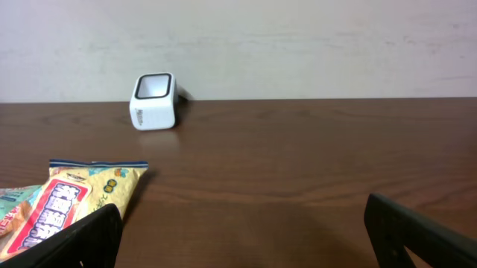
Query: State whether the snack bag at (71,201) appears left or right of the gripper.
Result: left
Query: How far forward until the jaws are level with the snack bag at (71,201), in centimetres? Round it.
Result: 15
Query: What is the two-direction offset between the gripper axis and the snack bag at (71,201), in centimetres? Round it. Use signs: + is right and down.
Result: -20, 12
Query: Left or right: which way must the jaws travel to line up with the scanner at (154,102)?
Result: left
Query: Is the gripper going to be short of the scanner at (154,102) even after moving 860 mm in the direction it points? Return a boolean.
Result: false
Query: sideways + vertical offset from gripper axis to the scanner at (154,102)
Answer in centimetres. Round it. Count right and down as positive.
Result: -16, 7
